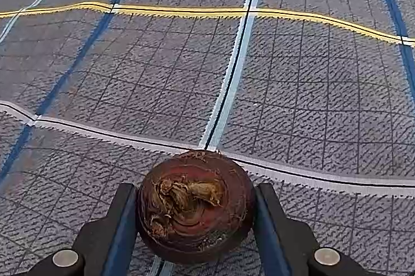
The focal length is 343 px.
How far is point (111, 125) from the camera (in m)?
0.173
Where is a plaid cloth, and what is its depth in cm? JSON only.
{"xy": [308, 73], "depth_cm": 17.9}
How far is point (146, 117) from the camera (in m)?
0.174
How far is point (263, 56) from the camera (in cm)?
19.4
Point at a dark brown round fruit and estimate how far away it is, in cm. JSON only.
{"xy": [196, 206], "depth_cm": 10.8}
